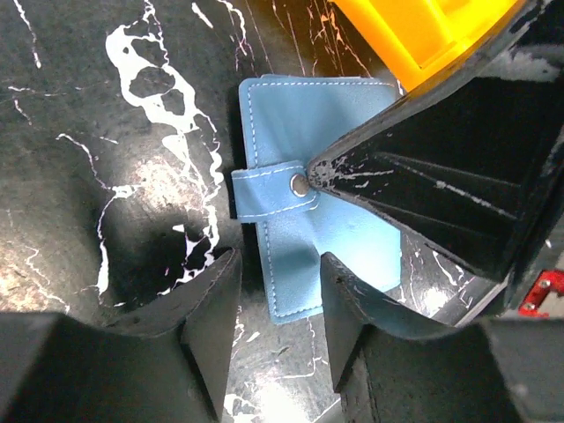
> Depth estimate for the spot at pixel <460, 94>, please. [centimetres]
9.2
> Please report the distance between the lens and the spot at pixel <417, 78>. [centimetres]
15.5
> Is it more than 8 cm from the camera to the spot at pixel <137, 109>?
yes
